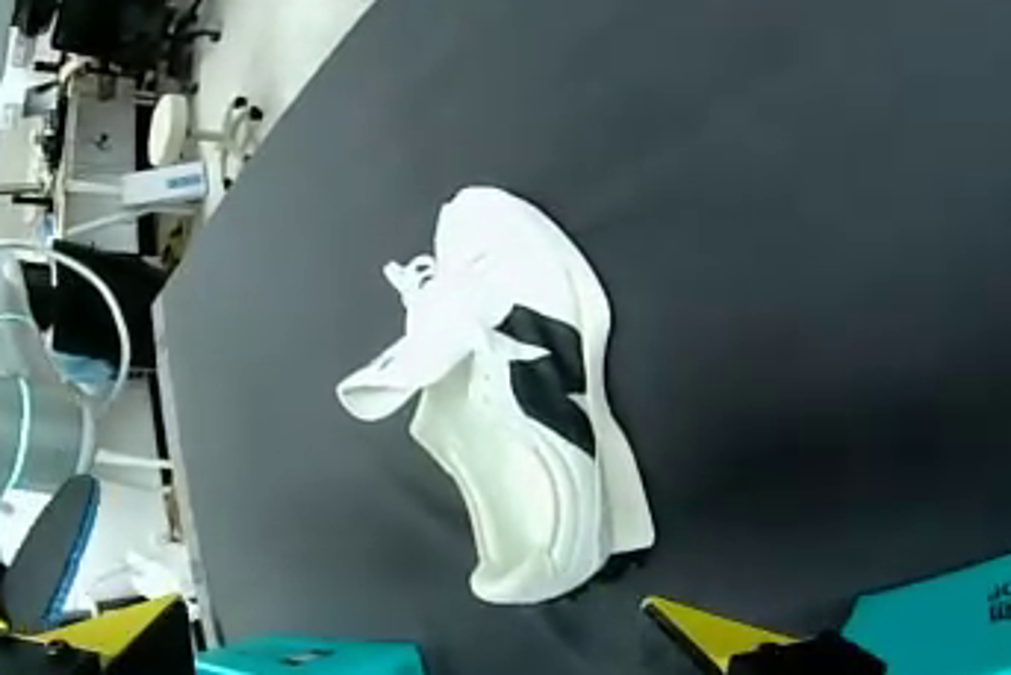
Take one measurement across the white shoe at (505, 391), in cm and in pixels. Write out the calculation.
Physical size ≈ 23.7 cm
Edges: (416, 264), (619, 553)
Apparent size = √((619 - 416)² + (553 - 264)²) = 353 px
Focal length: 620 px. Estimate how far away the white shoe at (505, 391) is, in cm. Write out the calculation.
Depth = focal length · physical size / apparent size = 620 · 23.7 / 353 = 41.6 cm
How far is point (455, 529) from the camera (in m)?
0.53
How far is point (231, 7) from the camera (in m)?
2.89
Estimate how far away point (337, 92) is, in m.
0.66
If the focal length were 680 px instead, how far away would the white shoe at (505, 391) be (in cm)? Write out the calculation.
Depth = focal length · physical size / apparent size = 680 · 23.7 / 353 = 45.7 cm
